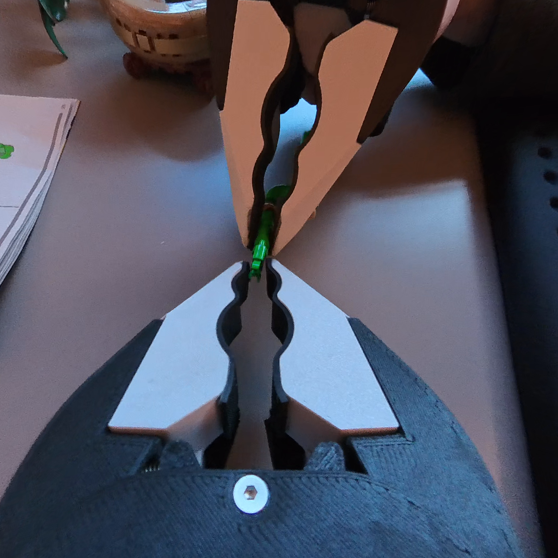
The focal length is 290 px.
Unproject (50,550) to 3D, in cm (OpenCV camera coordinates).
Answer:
(-3.5, 4.1, 4.0)

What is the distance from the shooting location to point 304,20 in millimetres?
139

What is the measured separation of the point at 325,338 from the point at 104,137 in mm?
209

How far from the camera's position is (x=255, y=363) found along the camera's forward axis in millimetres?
150

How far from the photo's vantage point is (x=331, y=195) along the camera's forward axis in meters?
0.203

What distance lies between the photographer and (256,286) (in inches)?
6.63

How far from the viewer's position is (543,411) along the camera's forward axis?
14.9 centimetres

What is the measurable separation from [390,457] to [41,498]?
66mm

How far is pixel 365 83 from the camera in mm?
125

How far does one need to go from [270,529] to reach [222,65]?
0.521 feet

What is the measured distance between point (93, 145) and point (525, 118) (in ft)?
0.996

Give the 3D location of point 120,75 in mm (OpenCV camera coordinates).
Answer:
(-124, -156, 225)

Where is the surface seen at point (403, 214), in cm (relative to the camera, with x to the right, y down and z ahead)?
(8.1, -4.2, 20.4)

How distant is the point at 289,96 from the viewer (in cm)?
15.8

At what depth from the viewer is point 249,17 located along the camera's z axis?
12.5cm

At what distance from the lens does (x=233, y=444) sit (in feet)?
0.436
